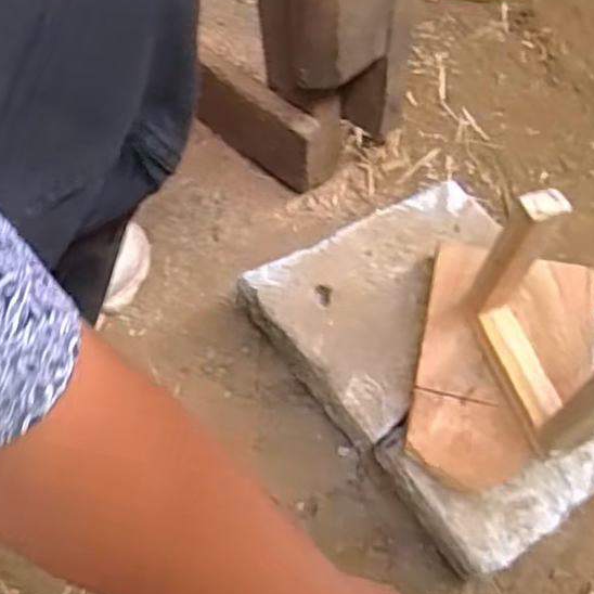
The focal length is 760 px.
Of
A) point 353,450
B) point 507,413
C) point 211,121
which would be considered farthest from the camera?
point 211,121

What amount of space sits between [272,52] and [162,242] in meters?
0.22

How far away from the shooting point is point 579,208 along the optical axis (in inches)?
29.79

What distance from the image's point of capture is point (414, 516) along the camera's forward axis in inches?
24.48

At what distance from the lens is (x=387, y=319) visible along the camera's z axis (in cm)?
61.3

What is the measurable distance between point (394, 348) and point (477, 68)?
1.339 feet

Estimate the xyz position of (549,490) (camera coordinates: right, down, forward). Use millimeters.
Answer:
(175, 132, 561)

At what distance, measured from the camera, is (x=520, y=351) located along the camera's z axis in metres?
0.56

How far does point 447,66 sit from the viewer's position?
2.759 ft

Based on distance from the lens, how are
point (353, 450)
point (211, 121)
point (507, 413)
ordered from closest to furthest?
point (507, 413), point (353, 450), point (211, 121)

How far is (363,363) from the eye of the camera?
601 mm

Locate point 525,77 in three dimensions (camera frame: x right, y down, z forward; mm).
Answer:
(257, -249, 839)

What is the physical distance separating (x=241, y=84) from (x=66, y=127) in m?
0.36

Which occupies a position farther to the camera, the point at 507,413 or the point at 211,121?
the point at 211,121

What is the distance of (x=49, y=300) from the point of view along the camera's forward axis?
238mm

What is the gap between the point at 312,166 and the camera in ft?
2.30

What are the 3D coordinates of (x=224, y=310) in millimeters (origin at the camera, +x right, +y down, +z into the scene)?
(-66, 10, 697)

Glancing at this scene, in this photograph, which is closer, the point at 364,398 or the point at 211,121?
the point at 364,398

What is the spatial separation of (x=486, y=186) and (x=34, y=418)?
2.023 ft

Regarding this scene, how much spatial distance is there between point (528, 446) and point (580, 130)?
0.40 meters

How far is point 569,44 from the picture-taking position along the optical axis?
0.86 metres

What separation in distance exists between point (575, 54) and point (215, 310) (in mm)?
513
